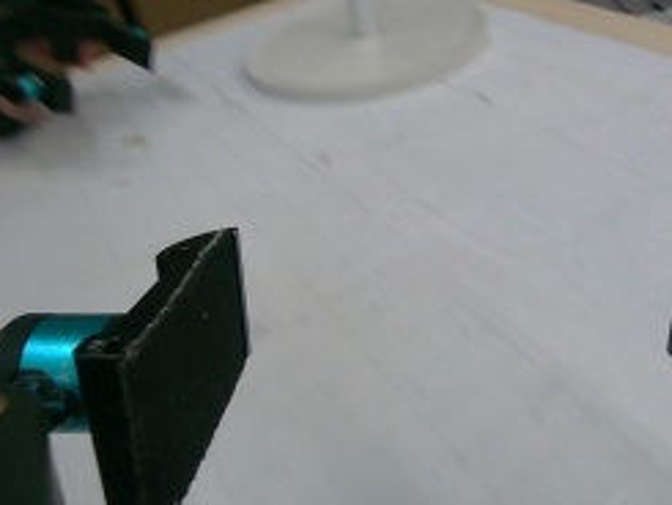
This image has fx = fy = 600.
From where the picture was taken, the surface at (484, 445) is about 20.4 centimeters away.
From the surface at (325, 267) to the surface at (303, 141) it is 13.2 centimeters.
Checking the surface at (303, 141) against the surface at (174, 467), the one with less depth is the surface at (174, 467).
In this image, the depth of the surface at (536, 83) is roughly 40.1 centimeters.
